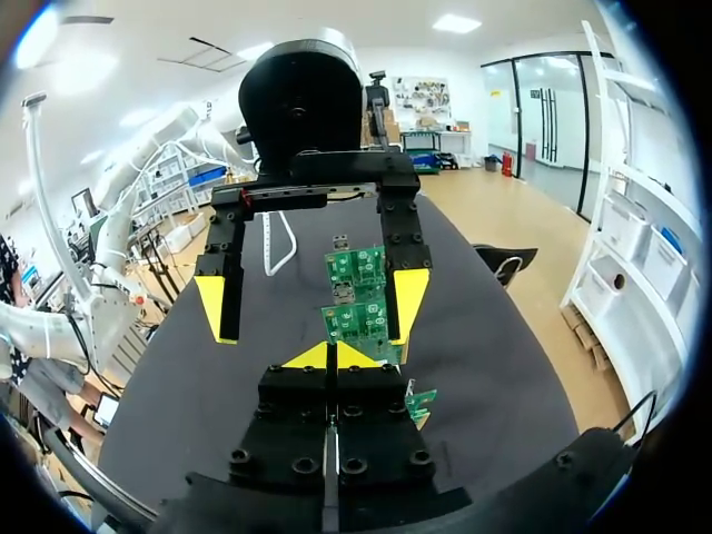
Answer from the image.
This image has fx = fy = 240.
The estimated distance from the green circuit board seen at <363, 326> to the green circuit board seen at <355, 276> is seventy-five millimetres.
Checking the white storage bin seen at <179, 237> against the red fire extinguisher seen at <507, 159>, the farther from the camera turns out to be the red fire extinguisher.
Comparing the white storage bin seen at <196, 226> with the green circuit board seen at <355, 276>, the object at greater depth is the white storage bin.
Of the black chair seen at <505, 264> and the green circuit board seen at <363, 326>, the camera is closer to the green circuit board.
